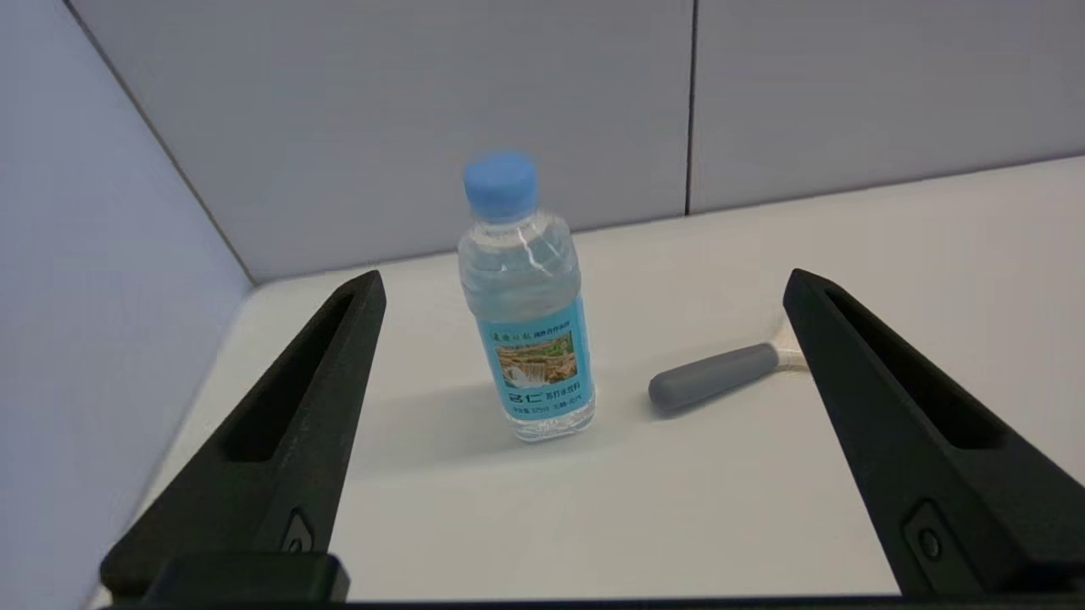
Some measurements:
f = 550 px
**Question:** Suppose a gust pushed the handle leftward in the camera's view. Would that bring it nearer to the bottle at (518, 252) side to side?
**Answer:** Yes.

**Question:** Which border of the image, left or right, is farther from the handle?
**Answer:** Left.

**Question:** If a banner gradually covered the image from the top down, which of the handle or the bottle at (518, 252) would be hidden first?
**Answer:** The bottle.

